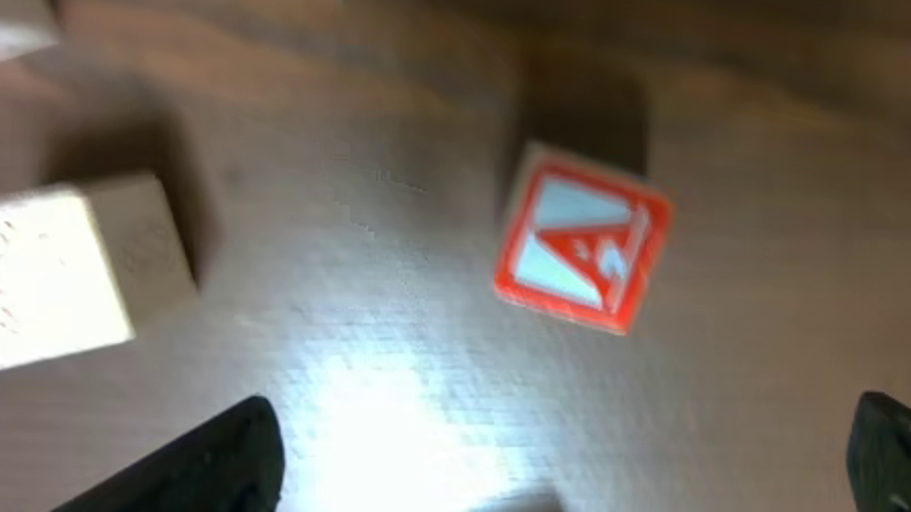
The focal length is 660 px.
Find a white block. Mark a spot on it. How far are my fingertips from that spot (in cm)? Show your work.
Where the fingertips would meet: pixel (552, 454), depth ~ 9.5 cm
White block: pixel (64, 265), depth ~ 12.8 cm
Ahead = object depth - fingertip depth = 12.8 - 9.5 = 3.3 cm
Right of the fingertips ~ -9.6 cm
Down from the fingertips ~ -2.5 cm
Total distance = sqrt(ahead**2 + right**2 + down**2) = sqrt(3.3**2 + (-9.6)**2 + (-2.5)**2) = 10.5 cm
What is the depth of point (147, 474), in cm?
6.9
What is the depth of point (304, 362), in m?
0.16
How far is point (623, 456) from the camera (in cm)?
17.4
